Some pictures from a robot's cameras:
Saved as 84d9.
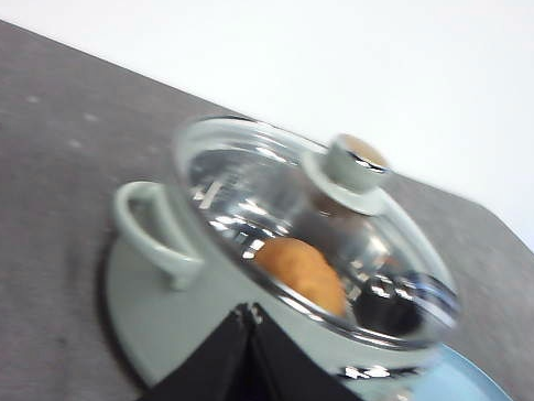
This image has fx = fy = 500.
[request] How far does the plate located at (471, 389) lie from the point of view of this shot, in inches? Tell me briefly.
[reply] It's 20.7 inches away.
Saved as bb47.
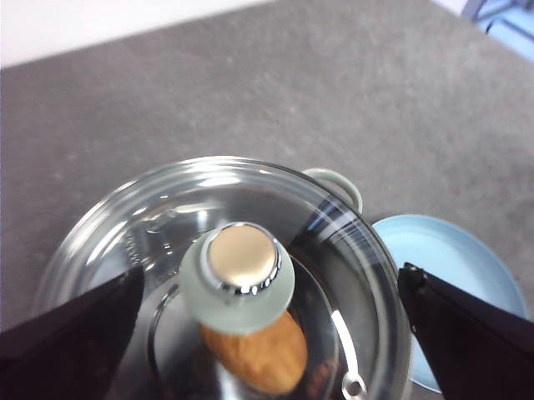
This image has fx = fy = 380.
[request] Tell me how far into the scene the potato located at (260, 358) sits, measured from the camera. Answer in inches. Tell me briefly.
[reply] Maybe 10.6 inches.
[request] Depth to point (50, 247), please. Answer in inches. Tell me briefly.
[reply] Roughly 15.8 inches.
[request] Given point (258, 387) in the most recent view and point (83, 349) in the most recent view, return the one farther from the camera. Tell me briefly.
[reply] My answer is point (258, 387) in the most recent view.
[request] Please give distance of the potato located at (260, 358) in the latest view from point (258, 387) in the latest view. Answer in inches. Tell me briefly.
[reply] Roughly 1.1 inches.
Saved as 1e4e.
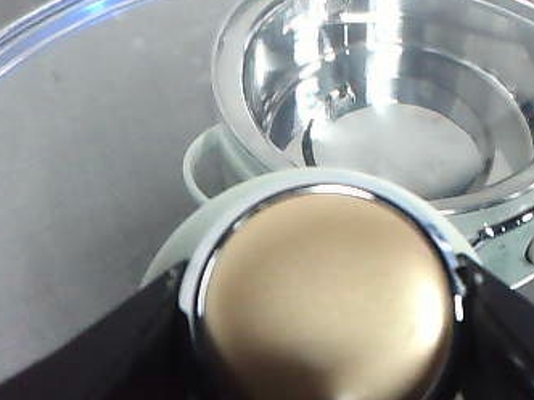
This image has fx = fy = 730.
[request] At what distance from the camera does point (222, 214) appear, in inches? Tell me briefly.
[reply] Somewhere near 4.7 inches.
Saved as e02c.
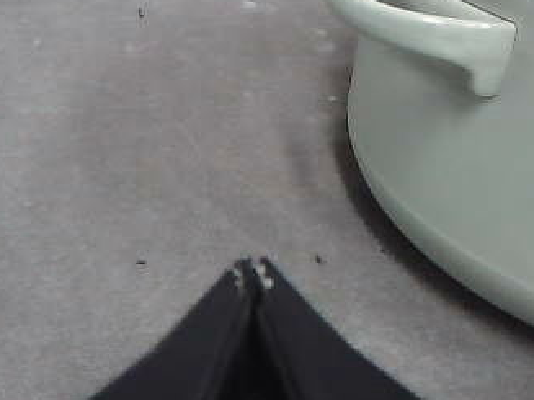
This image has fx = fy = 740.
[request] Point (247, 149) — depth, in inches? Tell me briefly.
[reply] The camera is 14.6 inches from point (247, 149).
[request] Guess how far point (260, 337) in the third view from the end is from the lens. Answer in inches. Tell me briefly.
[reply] It's 10.9 inches away.
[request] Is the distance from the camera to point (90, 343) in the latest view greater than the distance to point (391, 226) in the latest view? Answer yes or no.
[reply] no
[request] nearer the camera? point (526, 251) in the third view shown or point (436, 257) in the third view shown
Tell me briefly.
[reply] It's point (436, 257) in the third view shown.
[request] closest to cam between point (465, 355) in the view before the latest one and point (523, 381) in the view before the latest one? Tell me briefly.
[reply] Point (523, 381) in the view before the latest one is nearer the lens.
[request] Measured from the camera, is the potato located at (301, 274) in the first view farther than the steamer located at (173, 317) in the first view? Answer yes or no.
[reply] yes
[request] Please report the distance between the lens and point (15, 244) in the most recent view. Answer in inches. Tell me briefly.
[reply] Point (15, 244) in the most recent view sits about 12.2 inches away.
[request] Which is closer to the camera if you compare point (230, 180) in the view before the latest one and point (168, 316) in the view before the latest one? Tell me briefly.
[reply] Point (168, 316) in the view before the latest one, it seems.
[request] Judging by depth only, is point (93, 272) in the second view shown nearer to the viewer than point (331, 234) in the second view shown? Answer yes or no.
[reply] yes
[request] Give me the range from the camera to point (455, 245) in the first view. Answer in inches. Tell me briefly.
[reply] Roughly 34.6 inches from the viewpoint.
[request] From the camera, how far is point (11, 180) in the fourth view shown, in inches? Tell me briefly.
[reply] About 13.5 inches.
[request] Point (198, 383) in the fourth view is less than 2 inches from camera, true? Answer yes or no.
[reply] no
